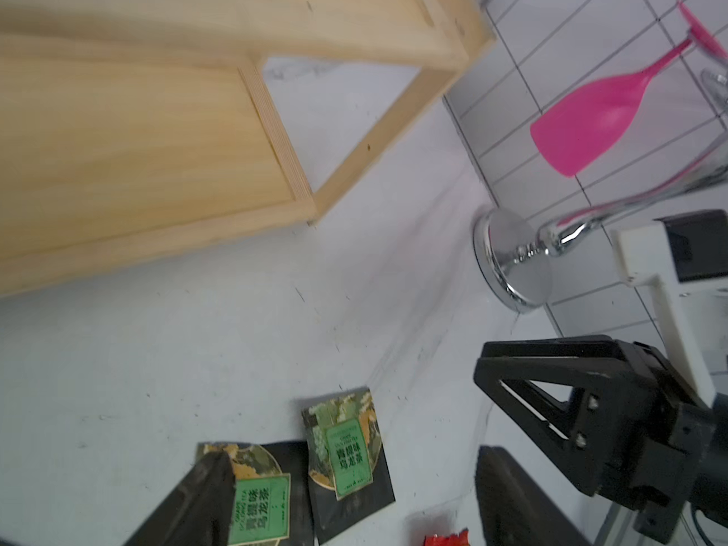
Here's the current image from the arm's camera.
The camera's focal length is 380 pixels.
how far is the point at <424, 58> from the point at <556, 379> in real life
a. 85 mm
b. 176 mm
b
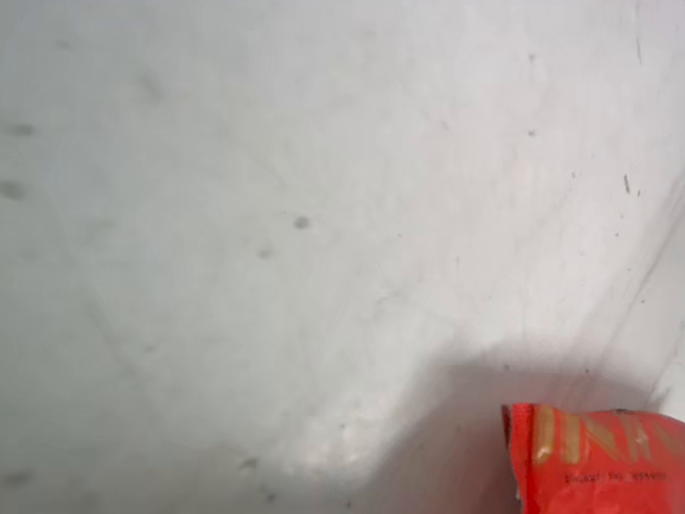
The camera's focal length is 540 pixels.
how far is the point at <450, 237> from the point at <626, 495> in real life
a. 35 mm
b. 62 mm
b
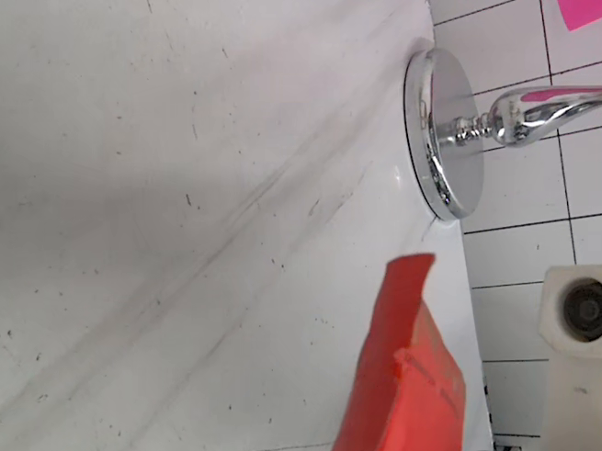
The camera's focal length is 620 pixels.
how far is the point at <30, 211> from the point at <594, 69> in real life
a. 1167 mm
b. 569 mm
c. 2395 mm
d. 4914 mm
b
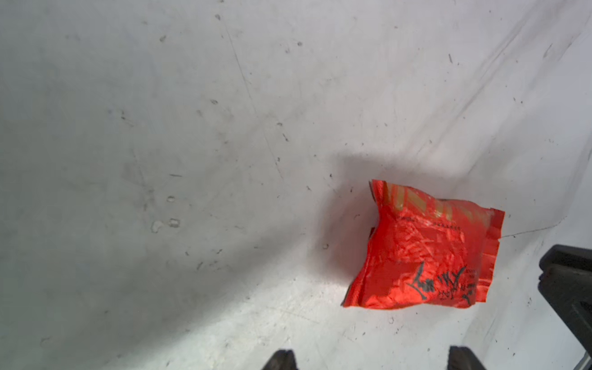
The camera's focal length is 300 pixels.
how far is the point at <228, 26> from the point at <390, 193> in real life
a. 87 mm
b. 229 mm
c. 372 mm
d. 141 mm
a
